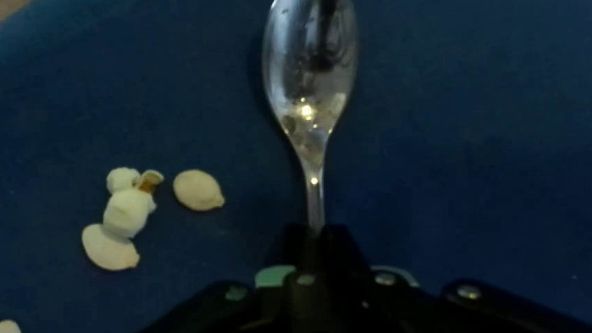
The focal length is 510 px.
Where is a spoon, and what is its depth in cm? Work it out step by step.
Position in the image: (309, 45)
Opposite edges: (269, 102), (346, 102)
Apparent size = 346 − 269 = 77 px
Real size ≈ 2.6 cm
Depth = focal length × real size / apparent size = 510 × 2.6 / 77 = 17.2 cm
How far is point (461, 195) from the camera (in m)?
0.181
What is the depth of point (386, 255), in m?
0.177
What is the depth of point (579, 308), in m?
0.180
